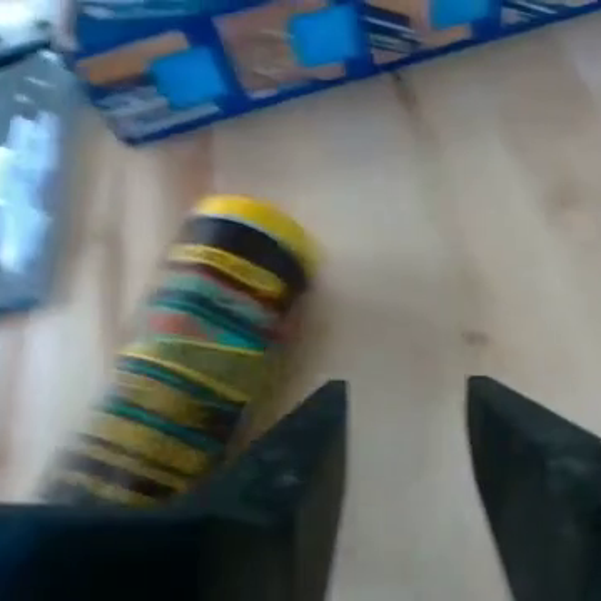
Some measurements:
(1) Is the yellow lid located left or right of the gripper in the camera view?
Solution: left
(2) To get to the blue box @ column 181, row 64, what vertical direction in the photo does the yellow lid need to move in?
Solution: up
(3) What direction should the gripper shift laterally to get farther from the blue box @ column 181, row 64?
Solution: right
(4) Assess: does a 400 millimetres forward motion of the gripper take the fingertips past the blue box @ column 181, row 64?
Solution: yes
